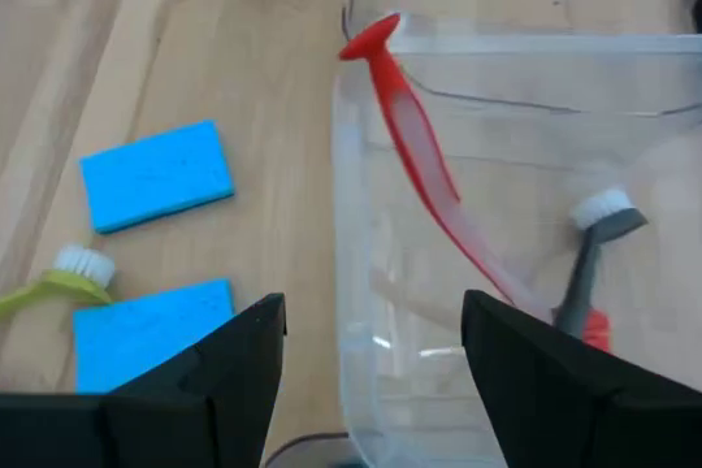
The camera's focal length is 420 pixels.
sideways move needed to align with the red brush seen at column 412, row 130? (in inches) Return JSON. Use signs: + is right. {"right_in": 1.1}
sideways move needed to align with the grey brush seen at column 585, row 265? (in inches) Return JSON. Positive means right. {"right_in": 6.7}
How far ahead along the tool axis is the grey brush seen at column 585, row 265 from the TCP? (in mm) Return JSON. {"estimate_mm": 172}
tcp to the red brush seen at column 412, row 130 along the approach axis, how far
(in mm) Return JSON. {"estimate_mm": 100}
